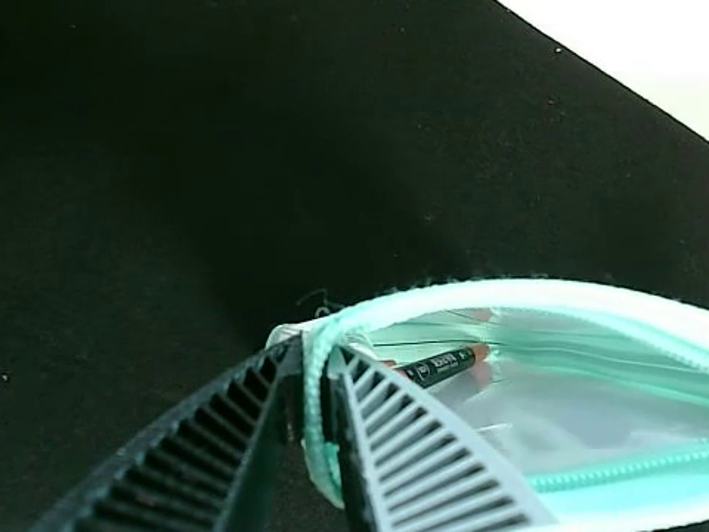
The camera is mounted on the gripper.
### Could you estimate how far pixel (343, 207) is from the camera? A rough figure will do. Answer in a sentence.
That's 260 mm.

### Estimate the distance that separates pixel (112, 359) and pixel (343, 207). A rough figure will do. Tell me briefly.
About 101 mm.

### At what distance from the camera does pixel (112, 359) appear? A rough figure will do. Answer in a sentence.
The depth is 243 mm.

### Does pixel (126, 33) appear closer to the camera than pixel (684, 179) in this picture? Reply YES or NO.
YES

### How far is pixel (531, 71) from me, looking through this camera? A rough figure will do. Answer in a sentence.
Its depth is about 275 mm.

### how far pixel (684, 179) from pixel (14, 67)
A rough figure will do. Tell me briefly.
269 mm

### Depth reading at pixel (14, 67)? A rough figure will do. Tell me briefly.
235 mm or so.

